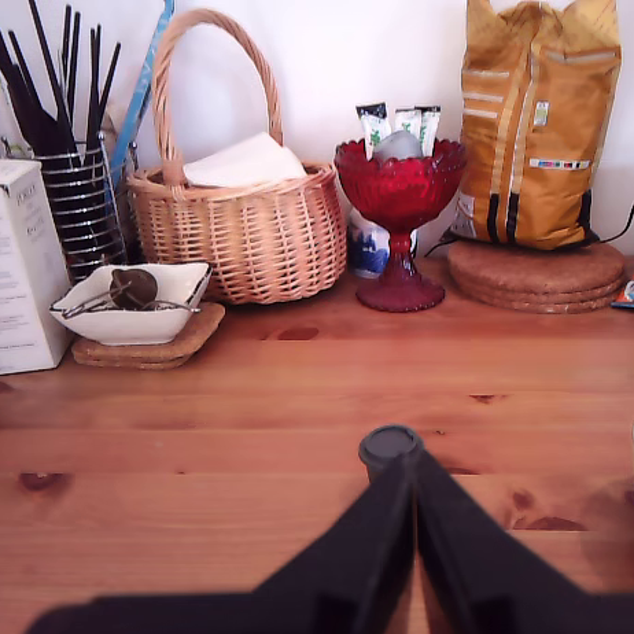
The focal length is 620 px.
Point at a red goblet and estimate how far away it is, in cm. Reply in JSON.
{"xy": [400, 195], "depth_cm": 61.6}
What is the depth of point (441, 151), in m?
0.667
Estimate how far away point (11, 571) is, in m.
0.356
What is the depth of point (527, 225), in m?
0.717
